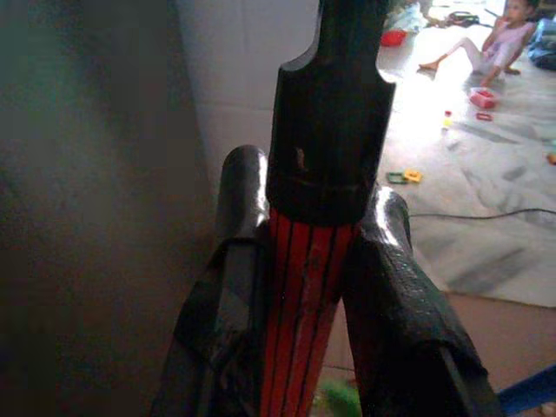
**Question:** the depth at the spot at <278, 166>? No need to be exact.
**Answer:** ~7 centimetres

**Question:** Tell me the distance between the camera and the spot at <262, 166>. No need to be exact.
**Answer:** ~10 centimetres

**Question:** Give me the depth of the spot at <62, 215>. No need to be exact.
**Answer:** ~37 centimetres

**Question:** Measure the straight-line distance from the spot at <262, 166> to the spot at <455, 291>. No need to be exact.
**Answer:** ~104 centimetres

**Question:** The spot at <237, 260> is how far from the camera? No need to be exact.
**Answer:** ~7 centimetres

**Question:** Camera-wise, the spot at <455, 291> or the spot at <291, 210>, which is closer?
**Answer:** the spot at <291, 210>

